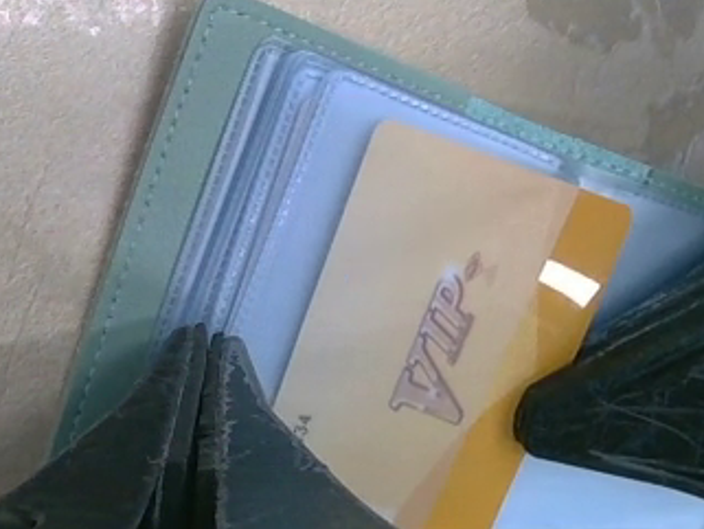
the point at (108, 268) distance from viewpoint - 146 millimetres
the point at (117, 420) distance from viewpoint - 101 millimetres
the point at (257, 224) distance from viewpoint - 153 millimetres
